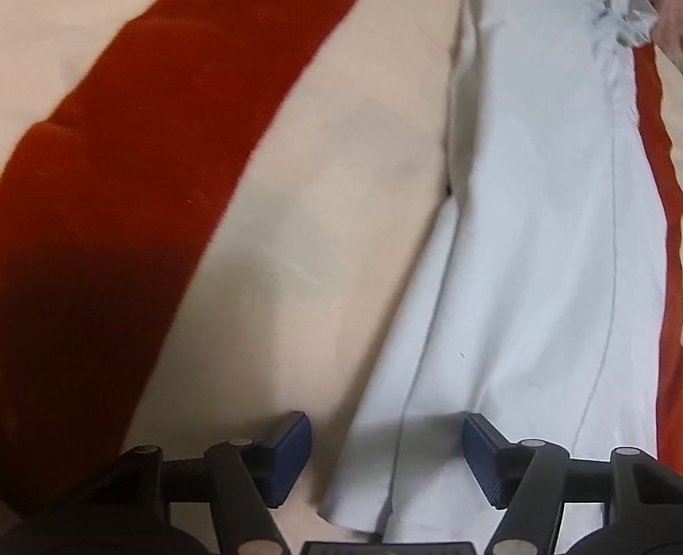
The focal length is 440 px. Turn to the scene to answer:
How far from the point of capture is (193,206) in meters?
0.158

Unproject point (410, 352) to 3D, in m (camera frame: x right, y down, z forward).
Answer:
(0.026, 0.029, 0.166)

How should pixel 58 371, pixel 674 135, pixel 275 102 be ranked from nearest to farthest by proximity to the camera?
pixel 58 371 → pixel 275 102 → pixel 674 135

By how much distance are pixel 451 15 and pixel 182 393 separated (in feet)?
0.903

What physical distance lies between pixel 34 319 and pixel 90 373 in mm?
29

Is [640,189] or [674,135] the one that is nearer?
[640,189]

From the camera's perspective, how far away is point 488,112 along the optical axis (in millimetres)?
212

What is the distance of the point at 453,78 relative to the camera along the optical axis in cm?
23.1

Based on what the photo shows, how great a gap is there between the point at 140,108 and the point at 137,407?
11.5 cm

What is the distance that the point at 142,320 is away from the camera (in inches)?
5.58

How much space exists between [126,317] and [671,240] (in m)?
0.477

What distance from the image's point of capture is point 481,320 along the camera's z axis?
0.178 meters

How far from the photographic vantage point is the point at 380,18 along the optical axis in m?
0.224

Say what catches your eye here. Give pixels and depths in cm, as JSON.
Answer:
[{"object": "red-and-cream striped blanket", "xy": [95, 241], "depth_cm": 14.0}, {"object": "pale blue garment", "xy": [538, 241], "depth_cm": 20.6}]

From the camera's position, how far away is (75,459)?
121 mm

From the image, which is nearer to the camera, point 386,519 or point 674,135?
point 386,519

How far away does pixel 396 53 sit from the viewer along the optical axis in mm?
219

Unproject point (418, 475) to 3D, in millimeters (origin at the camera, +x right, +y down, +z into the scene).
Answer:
(27, 72, 146)
